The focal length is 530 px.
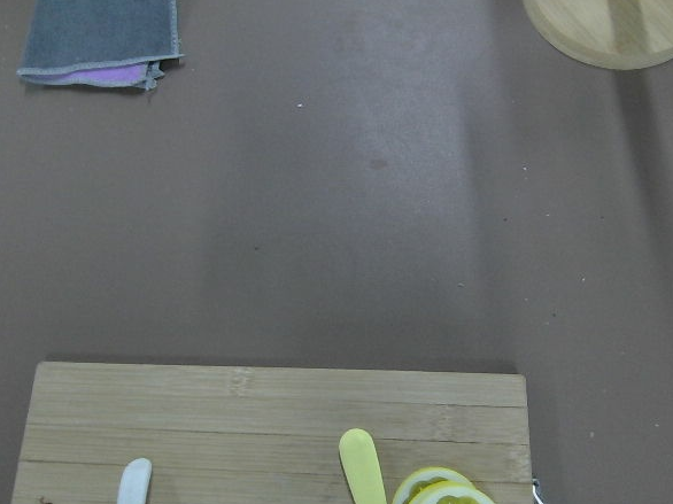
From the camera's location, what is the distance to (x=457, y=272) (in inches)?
14.90

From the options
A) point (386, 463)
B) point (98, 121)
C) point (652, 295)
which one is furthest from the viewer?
point (98, 121)

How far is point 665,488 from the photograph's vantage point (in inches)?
13.02

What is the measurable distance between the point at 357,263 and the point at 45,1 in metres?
0.36

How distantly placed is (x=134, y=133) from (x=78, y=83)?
6.8 centimetres

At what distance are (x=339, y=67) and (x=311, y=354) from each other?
23.1 centimetres

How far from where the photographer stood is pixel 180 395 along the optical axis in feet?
1.16

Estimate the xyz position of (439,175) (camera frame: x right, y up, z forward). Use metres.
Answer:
(0.078, 0.058, 0.400)

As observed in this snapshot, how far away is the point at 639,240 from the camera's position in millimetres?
374

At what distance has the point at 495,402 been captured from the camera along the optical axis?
1.105 ft

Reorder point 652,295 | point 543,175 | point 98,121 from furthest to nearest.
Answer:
point 98,121
point 543,175
point 652,295

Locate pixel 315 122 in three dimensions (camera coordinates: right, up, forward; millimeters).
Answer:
(-17, 103, 420)

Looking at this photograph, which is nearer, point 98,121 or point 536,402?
point 536,402

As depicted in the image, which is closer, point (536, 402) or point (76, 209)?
point (536, 402)

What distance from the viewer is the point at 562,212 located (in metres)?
0.38

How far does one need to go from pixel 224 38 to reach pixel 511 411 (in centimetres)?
36.6

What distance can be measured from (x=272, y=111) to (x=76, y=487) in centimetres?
29.8

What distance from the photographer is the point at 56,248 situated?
40.8 cm

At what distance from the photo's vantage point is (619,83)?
408 mm

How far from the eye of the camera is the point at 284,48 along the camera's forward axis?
1.446ft

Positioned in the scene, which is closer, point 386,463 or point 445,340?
point 386,463

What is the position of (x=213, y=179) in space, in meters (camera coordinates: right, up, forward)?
(-0.096, 0.056, 0.414)

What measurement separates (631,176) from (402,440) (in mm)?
253
